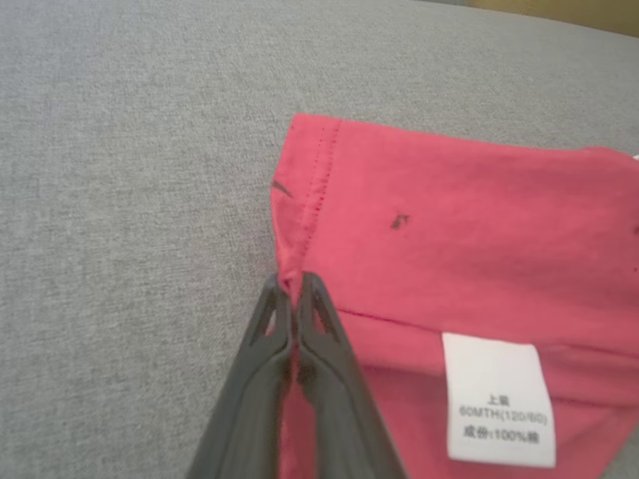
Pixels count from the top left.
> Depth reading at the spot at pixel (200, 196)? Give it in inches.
5.7
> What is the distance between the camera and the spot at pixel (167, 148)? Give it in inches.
6.0
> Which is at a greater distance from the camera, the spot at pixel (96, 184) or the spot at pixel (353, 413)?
spot at pixel (96, 184)
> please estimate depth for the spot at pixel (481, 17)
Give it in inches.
13.3
